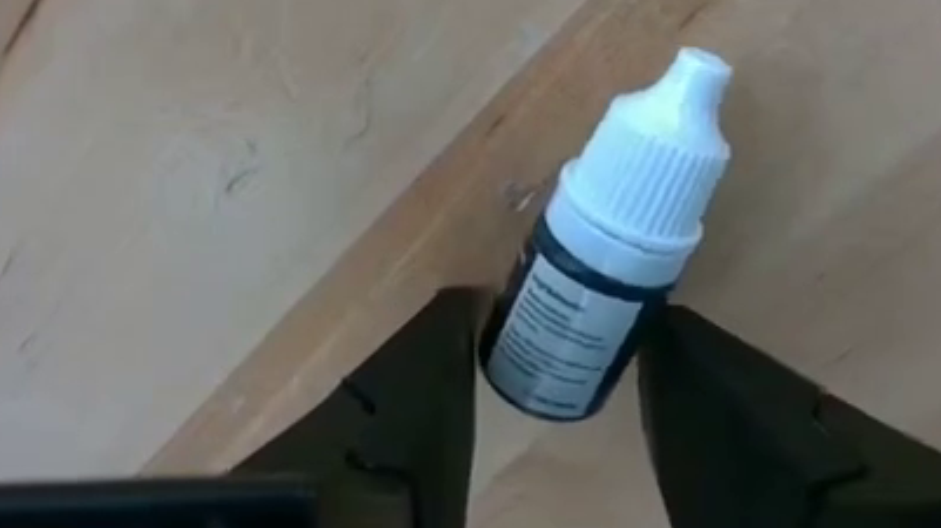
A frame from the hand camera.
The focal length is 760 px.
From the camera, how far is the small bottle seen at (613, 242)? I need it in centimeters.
8.3 cm
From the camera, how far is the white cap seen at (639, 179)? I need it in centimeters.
8.0 cm
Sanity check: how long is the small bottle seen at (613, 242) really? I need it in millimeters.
48 mm
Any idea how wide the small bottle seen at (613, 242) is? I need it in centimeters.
1.6 cm
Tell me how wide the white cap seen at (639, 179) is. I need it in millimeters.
14 mm
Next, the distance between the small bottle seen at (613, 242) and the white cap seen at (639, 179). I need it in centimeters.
0.8 cm
